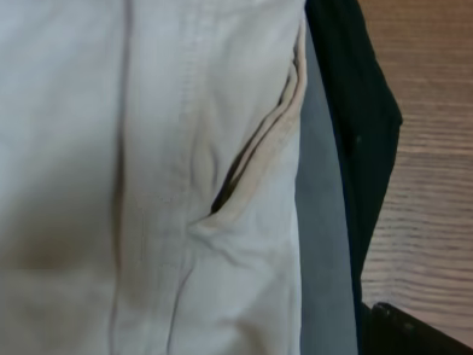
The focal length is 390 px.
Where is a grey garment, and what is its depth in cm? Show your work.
Location: (330, 347)
Edges: (297, 212), (344, 210)
Size in pixels = √((344 - 297)² + (212 - 210)²) = 47 px
Real size ≈ 2.1 cm
Depth = focal length × real size / size in pixels = 390 × 2.1 / 47 = 17.4 cm
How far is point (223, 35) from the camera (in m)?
0.15
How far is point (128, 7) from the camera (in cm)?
15.5
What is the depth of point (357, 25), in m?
0.20
